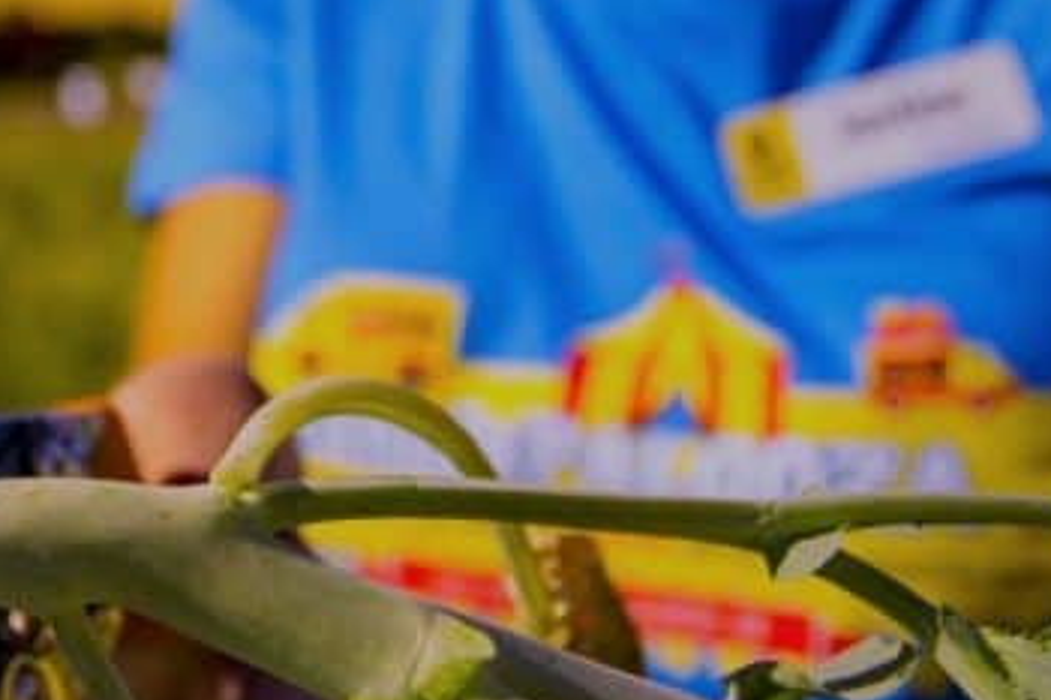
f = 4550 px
[request] Is the green stem at (x=722, y=515) nearer to the camera than the white name tag at (x=878, y=130), or the other way round? Reply in plain English.
[reply] The closer one is the green stem.
[request] real length of the white name tag at (x=878, y=130)? Reply in plain English.
[reply] 7.0 cm.
